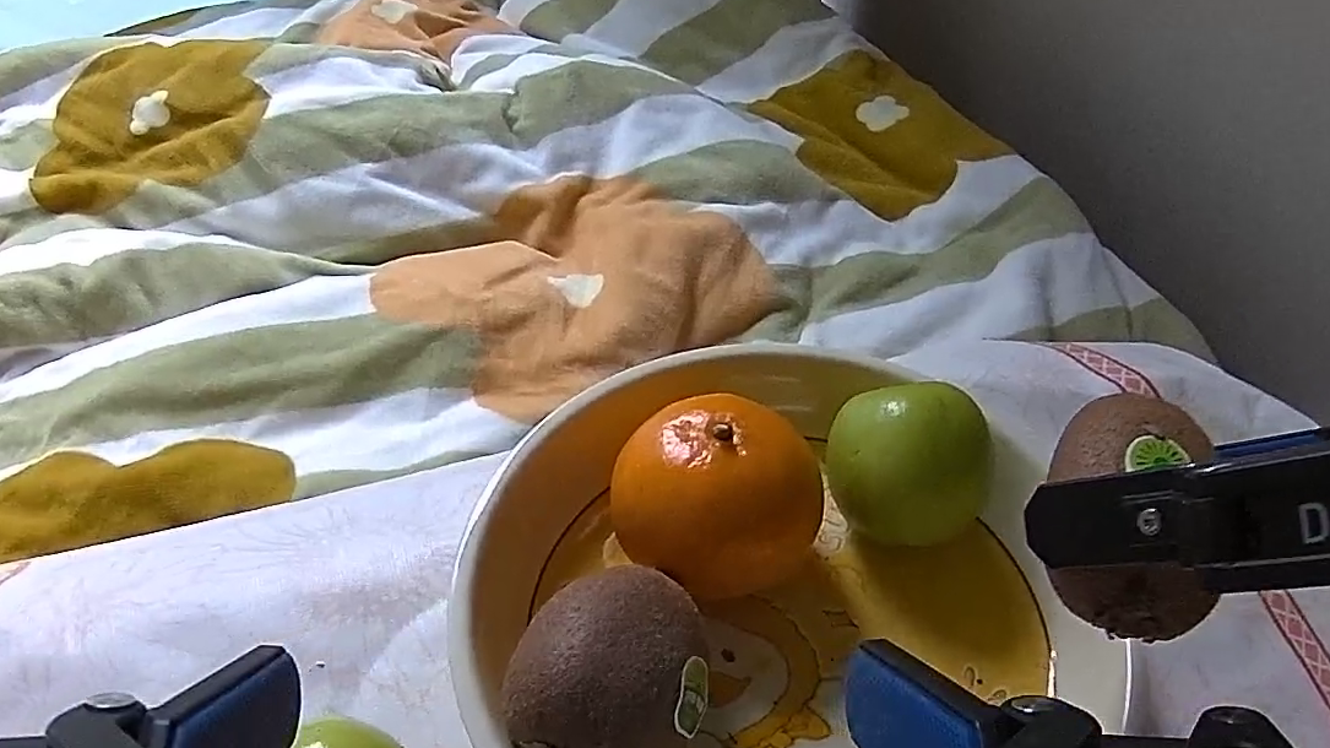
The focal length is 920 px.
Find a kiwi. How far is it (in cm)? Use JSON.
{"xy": [596, 667], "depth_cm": 21.5}
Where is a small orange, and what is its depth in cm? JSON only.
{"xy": [718, 489], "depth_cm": 24.8}
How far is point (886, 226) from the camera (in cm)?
70.8
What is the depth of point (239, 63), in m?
0.782
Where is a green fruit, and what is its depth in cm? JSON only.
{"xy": [908, 456], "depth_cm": 26.0}
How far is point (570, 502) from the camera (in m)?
0.287
